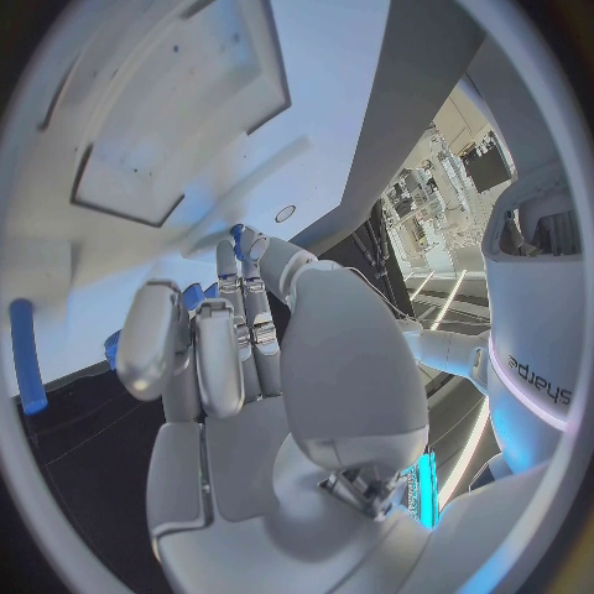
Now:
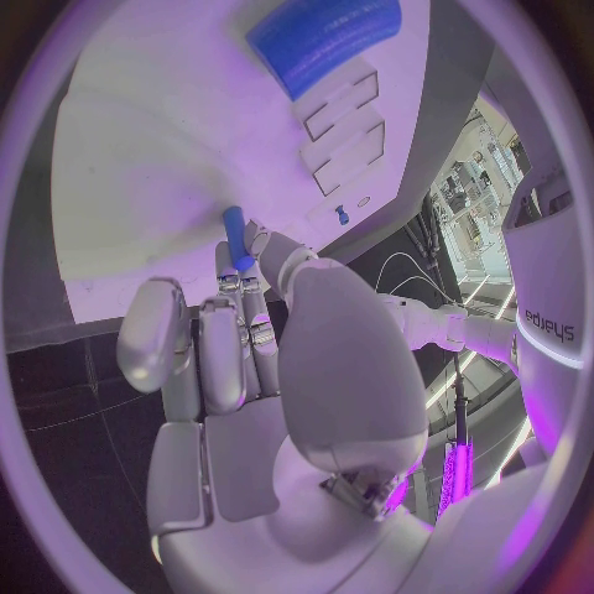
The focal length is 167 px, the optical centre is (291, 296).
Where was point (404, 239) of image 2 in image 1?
[351, 247]
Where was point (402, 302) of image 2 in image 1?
hidden
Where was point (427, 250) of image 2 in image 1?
[376, 259]
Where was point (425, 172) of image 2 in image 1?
[380, 172]
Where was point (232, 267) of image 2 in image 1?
moved
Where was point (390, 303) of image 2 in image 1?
hidden
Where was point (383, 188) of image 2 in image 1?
[319, 192]
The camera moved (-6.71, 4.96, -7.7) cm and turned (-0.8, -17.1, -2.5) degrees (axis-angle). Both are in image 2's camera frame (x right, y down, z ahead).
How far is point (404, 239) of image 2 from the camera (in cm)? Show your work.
Match in image 1: (351, 247)
Lens distortion: too large to triangulate
Depth ≈ 62.7 cm
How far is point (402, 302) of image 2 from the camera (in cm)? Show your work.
Match in image 1: hidden, so can't triangulate
Depth ≈ 34.9 cm
